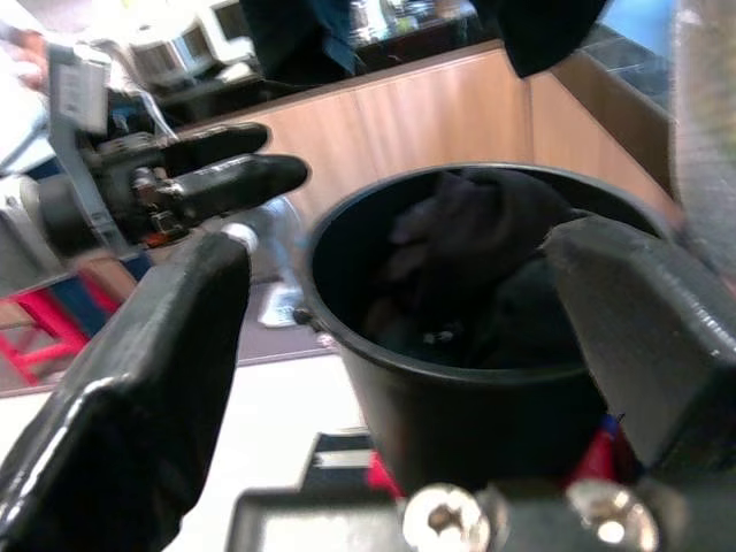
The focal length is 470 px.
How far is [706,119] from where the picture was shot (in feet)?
0.889

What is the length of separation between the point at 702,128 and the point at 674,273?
27.2 centimetres

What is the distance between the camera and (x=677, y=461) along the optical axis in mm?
65

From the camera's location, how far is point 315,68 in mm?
535

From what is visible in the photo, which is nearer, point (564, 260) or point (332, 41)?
point (564, 260)

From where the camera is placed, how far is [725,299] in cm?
6.2

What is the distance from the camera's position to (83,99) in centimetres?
20.8

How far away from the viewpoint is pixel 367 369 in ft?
1.036

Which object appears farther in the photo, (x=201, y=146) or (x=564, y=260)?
(x=201, y=146)

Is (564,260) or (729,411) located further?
(564,260)

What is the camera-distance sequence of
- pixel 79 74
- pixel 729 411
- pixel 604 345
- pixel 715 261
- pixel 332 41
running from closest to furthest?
pixel 729 411
pixel 604 345
pixel 79 74
pixel 715 261
pixel 332 41

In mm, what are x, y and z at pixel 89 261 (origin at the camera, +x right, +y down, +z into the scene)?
(-148, -5, 247)

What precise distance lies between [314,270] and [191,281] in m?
0.316

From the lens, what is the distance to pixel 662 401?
0.067m

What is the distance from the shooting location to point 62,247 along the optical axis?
234 mm

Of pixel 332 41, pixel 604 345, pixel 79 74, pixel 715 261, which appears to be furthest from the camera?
pixel 332 41

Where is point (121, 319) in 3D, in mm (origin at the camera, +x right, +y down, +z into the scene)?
(-34, 7, 64)

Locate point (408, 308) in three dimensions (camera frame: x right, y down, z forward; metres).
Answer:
(0.037, 0.035, 0.424)

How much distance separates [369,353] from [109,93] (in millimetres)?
199

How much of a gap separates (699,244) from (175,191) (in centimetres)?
31.9

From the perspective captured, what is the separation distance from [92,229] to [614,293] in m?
0.236

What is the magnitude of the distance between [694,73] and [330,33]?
0.348 meters

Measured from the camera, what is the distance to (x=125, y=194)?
22.7cm
